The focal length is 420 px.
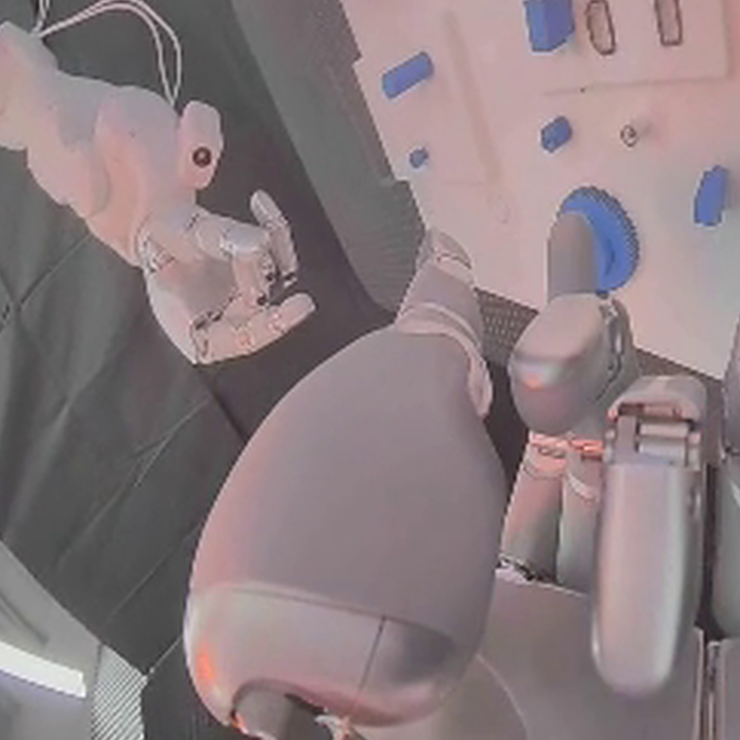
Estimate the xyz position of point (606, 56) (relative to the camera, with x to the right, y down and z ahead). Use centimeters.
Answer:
(11.0, -12.5, 15.6)

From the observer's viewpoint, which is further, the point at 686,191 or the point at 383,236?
the point at 383,236

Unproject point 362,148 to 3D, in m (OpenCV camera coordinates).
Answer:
(-0.017, -0.217, 0.488)

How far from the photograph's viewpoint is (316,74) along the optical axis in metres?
0.484

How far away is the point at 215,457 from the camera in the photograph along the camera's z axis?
125.8cm

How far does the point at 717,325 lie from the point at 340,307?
1.200 m

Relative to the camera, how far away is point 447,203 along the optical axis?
385mm

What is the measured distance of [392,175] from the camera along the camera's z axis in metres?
0.458

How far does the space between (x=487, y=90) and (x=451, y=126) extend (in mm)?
46

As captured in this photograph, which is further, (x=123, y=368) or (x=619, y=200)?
(x=123, y=368)

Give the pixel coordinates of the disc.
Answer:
[594,243]

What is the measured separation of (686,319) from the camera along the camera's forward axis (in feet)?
0.675

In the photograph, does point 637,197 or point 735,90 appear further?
point 637,197

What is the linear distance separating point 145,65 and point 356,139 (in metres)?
0.753

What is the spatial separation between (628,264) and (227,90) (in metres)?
1.133

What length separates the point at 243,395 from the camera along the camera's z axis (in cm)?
131.3

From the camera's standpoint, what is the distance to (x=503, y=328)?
43.1 cm

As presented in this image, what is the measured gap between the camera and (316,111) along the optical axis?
54.6 cm
